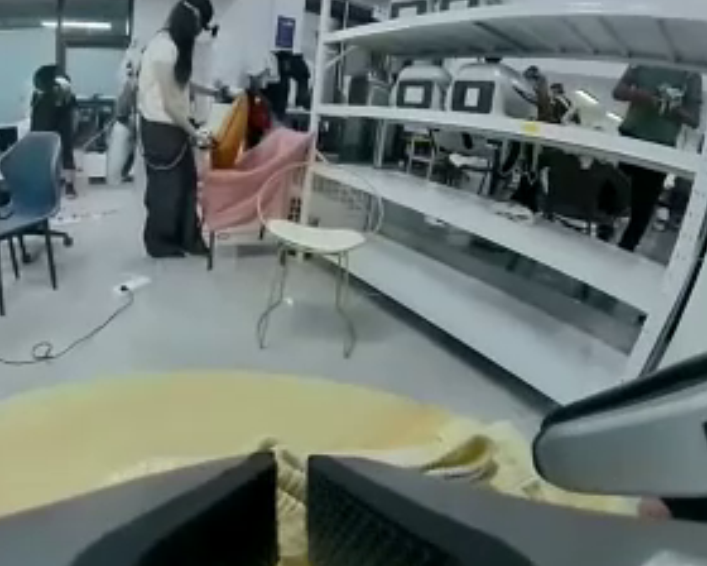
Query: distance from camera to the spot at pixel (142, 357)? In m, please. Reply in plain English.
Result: Measured from the camera, the spot at pixel (142, 357) is 1.34 meters away.
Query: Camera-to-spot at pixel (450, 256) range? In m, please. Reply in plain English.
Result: The range from the camera to the spot at pixel (450, 256) is 2.34 meters.
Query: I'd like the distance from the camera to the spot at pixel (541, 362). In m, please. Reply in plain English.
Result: The range from the camera to the spot at pixel (541, 362) is 1.51 meters.
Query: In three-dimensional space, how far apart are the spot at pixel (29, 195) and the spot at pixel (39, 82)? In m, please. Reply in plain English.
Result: The segment joining the spot at pixel (29, 195) and the spot at pixel (39, 82) has a length of 0.87 meters.
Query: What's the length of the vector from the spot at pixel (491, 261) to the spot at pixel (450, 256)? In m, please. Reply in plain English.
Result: In the real scene, the spot at pixel (491, 261) and the spot at pixel (450, 256) are separated by 0.25 meters, point to point.
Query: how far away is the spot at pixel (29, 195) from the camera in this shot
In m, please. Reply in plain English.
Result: The spot at pixel (29, 195) sits 1.47 meters from the camera.
